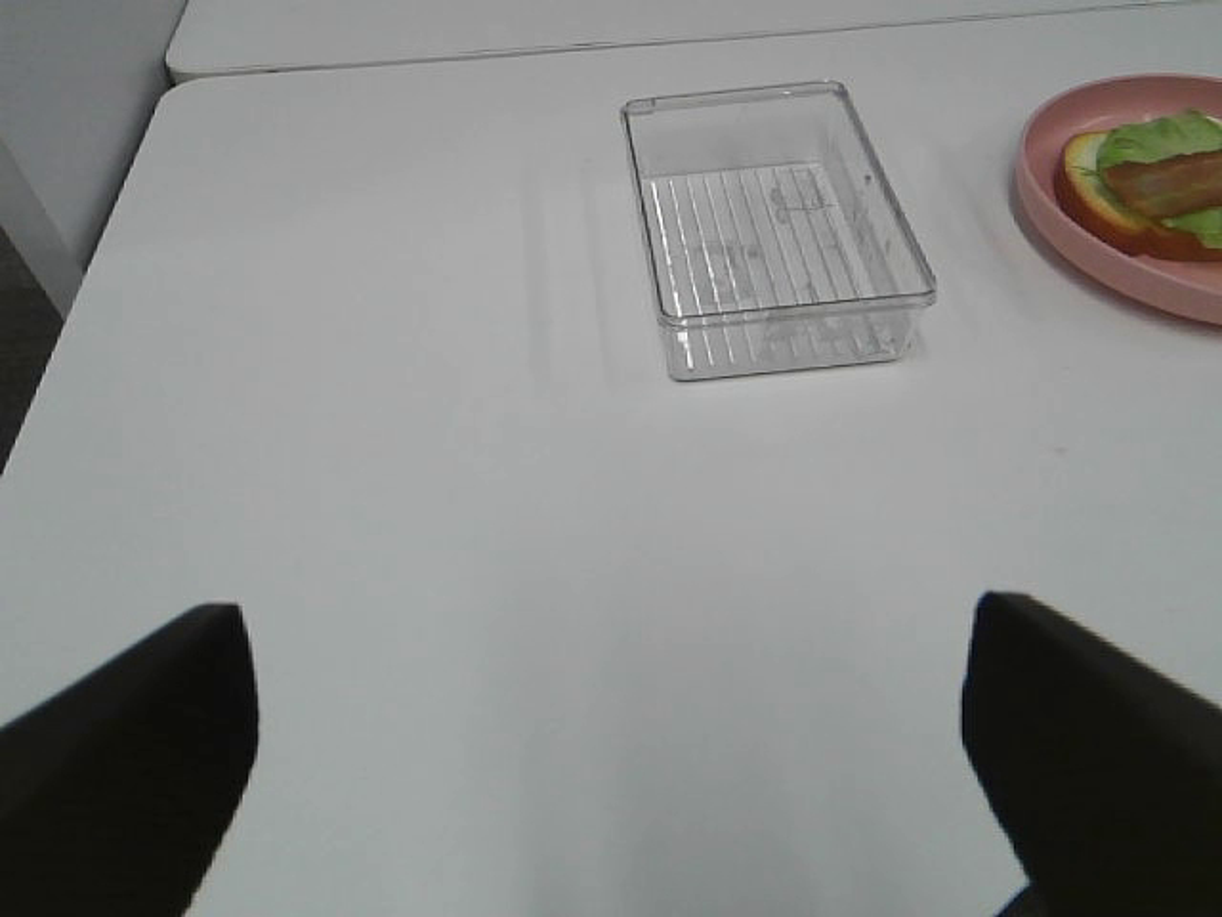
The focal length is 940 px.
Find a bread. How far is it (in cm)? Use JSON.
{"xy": [1083, 195], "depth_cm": 52.7}
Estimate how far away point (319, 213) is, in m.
0.580
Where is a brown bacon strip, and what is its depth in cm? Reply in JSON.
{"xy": [1177, 186], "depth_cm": 50.6}
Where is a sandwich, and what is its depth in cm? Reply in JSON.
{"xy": [1138, 186], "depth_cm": 51.3}
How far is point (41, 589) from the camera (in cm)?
41.5
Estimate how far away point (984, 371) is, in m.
0.479
